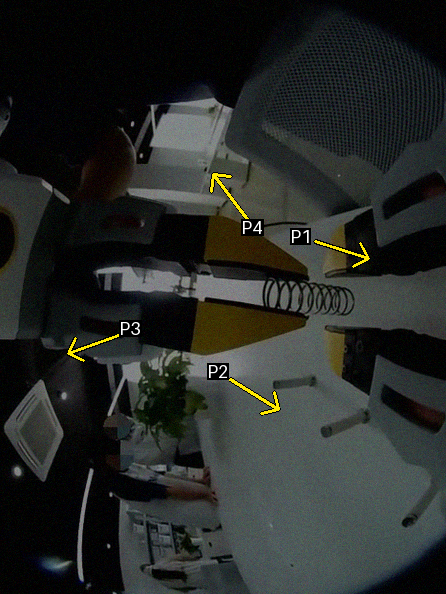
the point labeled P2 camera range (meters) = 0.30
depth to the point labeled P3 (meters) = 2.81
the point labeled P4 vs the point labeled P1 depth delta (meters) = 2.87
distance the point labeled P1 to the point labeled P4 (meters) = 3.53
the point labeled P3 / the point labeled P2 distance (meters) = 3.98
